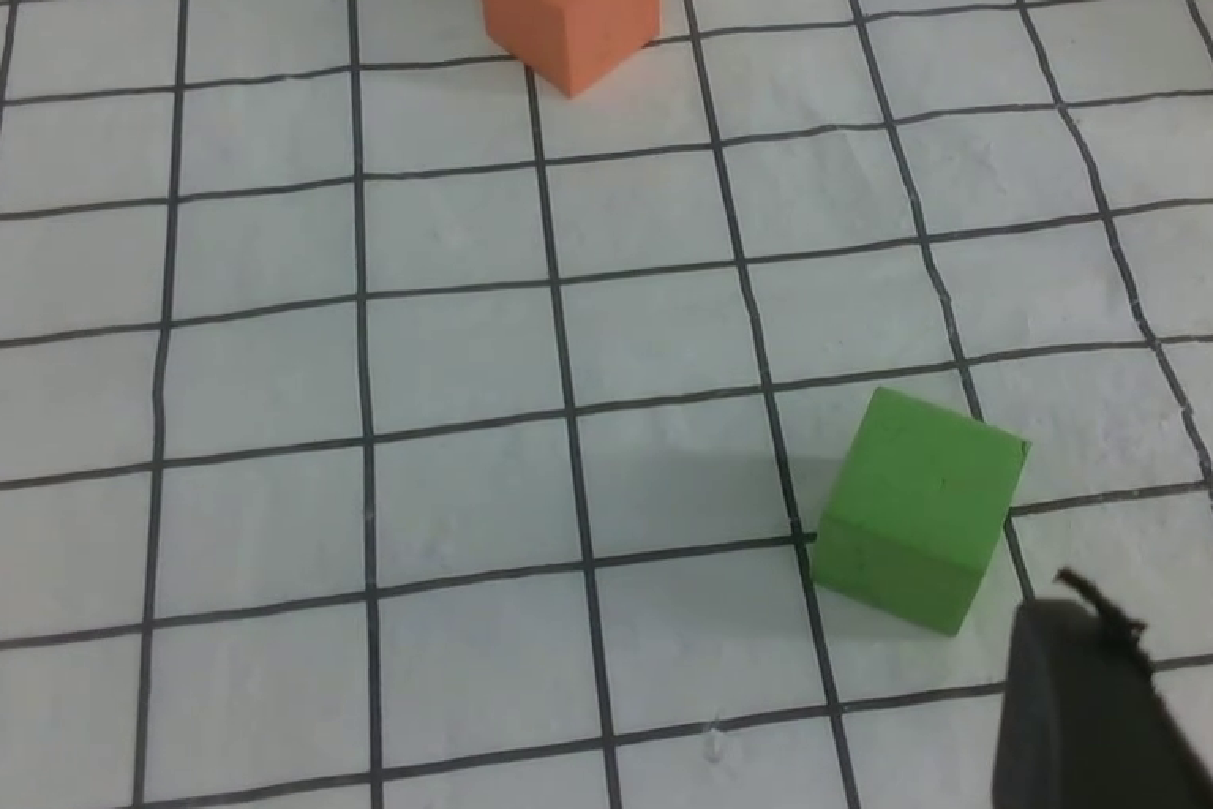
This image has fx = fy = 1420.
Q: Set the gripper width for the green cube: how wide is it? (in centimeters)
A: About 3.4 cm.
